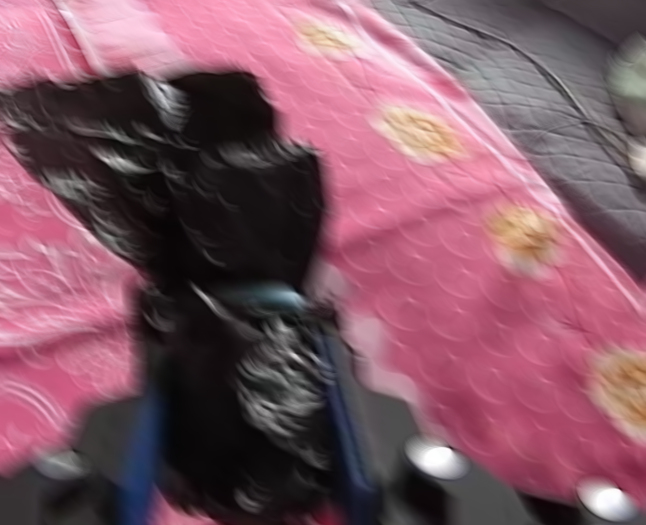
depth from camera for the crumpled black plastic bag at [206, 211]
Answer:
The distance from the camera to the crumpled black plastic bag at [206, 211] is 116 mm.
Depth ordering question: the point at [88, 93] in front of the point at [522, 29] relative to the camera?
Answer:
yes
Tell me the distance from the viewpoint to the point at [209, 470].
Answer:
From where the picture was taken, the point at [209, 470] is about 99 mm away.
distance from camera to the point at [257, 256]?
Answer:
The point at [257, 256] is at a depth of 121 mm.
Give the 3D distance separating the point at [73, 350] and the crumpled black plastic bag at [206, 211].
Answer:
The 3D distance between the point at [73, 350] and the crumpled black plastic bag at [206, 211] comes to 108 mm.
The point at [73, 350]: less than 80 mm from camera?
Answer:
no
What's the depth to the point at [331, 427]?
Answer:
In camera coordinates, the point at [331, 427] has a depth of 98 mm.
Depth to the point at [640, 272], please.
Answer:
The point at [640, 272] has a depth from the camera of 524 mm.
